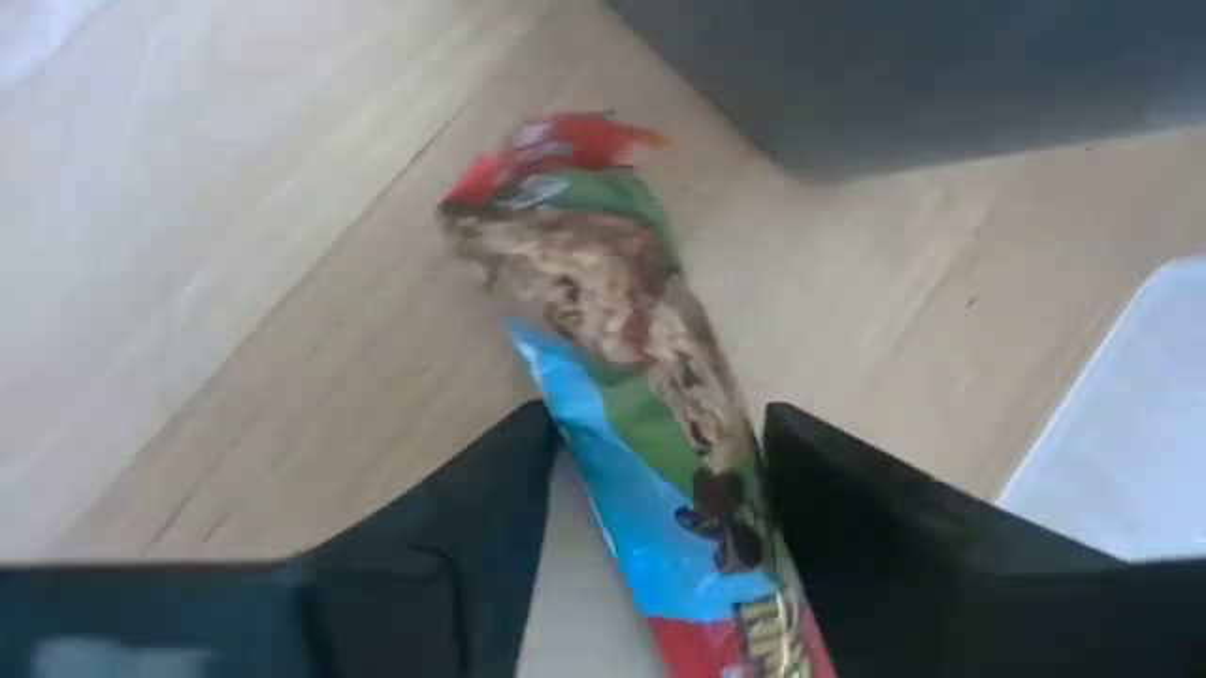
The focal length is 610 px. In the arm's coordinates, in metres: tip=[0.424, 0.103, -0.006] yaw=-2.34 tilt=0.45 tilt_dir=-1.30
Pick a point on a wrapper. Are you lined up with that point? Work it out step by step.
Wrapper: at (651, 473)
Going straight down, the gripper lands at: (660, 442)
Gap right in the picture ≈ -0.007 m
Gap up in the picture ≈ -0.001 m
Picture right, in the arm's axes = (cos(yaw), sin(yaw)) = (cos(-2.34), sin(-2.34)) = (-0.696, -0.718)
Picture up, in the arm's axes = (-sin(yaw), cos(yaw)) = (0.718, -0.696)
Move = gap right · picture right + gap up · picture up = -0.007 · (-0.696, -0.718) + (-0.001) · (0.718, -0.696) = (0.004, 0.006) m
Goal = tip + move = (0.424, 0.103) + (0.004, 0.006) = (0.428, 0.109) m
Distance to move = √(0.004² + 0.006²) = 0.007 m
Lined up (within 0.02 m)? 0.007 < 0.02, so yes
